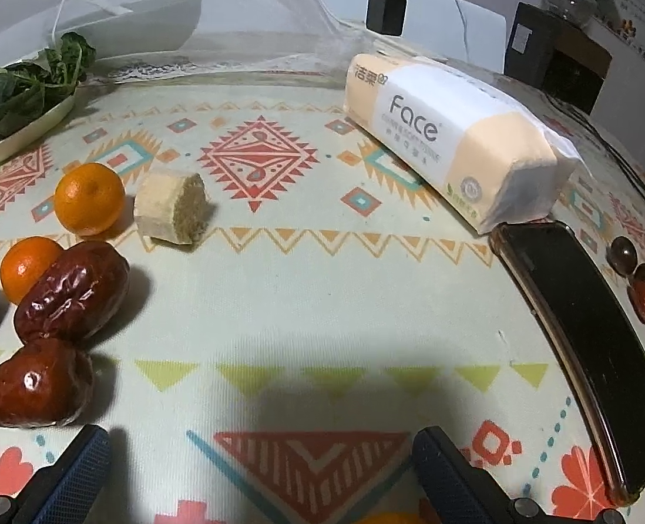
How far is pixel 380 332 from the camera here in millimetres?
139

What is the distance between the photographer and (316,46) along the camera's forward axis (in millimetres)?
278

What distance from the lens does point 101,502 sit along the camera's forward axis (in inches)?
3.12

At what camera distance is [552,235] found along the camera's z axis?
188 millimetres

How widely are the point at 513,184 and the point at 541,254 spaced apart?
43mm

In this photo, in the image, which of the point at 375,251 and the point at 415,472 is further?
the point at 375,251

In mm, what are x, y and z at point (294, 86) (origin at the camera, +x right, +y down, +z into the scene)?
(-20, -163, 304)

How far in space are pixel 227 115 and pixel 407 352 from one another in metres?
0.21

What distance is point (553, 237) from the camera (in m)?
0.19

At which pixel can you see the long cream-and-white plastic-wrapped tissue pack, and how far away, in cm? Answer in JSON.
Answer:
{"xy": [454, 136], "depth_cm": 17.3}

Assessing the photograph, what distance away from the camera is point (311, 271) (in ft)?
0.51

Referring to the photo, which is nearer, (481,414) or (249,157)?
(481,414)

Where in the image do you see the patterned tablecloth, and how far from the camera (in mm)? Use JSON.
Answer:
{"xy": [296, 301], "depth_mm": 144}

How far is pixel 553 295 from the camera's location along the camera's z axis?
154 millimetres

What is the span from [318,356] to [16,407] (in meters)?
0.11

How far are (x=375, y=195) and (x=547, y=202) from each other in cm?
11.7

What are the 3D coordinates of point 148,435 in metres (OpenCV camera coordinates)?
(-0.056, 0.056, 0.098)

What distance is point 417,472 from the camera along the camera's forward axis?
101 mm

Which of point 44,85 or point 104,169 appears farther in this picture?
point 44,85
